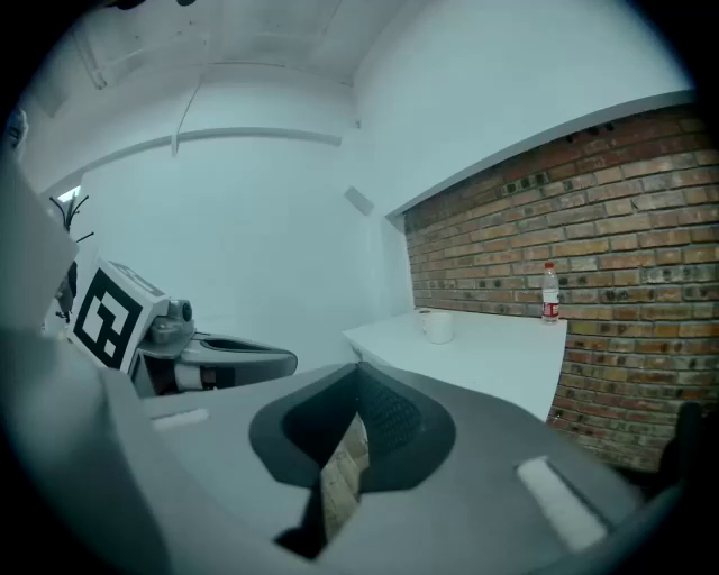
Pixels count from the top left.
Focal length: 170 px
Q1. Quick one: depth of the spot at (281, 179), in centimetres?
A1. Somewhere near 94.6 cm.

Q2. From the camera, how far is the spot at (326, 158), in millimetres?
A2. The depth is 1077 mm.

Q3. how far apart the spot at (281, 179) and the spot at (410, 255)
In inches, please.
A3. It's about 39.9 in.

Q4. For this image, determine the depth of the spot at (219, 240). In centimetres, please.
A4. The spot at (219, 240) sits about 79.5 cm away.

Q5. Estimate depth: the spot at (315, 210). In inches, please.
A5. Estimated at 41.0 in.

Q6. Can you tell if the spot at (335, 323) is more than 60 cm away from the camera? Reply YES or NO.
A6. YES

